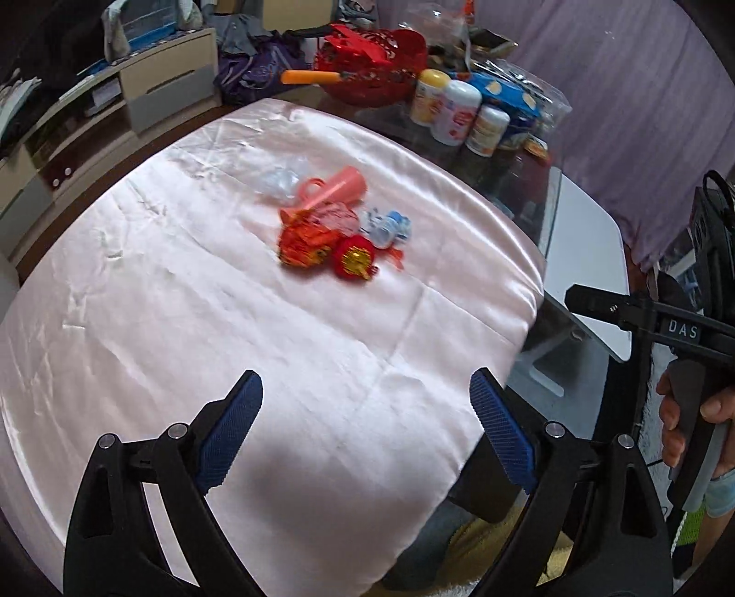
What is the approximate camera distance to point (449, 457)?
0.613ft

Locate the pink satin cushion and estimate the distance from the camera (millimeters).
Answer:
(229, 321), 212 millimeters

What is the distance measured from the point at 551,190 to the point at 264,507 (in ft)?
2.001

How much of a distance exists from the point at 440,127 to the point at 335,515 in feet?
1.635

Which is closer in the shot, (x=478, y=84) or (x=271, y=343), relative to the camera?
(x=271, y=343)

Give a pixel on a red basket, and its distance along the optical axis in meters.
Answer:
(377, 64), 0.343 meters

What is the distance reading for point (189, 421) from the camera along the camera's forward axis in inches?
6.61

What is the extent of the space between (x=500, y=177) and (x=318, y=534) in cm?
50.7

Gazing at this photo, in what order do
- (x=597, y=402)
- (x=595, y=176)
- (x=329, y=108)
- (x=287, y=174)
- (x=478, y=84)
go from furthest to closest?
(x=595, y=176)
(x=597, y=402)
(x=329, y=108)
(x=478, y=84)
(x=287, y=174)

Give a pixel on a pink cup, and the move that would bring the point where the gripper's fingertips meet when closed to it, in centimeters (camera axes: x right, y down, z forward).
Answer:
[340,188], offset (-2.7, -14.0, 13.2)

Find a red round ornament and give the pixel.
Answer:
[354, 256]

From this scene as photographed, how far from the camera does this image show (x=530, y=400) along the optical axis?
62.3cm

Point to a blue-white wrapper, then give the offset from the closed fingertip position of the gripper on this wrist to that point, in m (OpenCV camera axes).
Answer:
(388,225), offset (0.019, -0.099, 0.124)

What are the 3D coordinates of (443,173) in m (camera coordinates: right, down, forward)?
(0.091, -0.149, 0.313)

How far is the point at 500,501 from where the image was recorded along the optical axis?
0.980 feet

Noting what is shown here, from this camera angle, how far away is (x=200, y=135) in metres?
0.330

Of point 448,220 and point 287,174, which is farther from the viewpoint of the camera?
point 448,220

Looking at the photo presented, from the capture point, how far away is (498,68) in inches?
14.54

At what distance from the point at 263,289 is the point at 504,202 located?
1.132ft

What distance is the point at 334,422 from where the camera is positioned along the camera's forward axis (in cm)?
19.0

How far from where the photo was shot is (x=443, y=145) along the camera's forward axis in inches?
16.04

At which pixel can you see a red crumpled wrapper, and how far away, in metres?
[302, 239], 0.214 metres

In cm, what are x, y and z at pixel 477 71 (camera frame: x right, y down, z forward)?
(21.3, -44.1, 39.4)
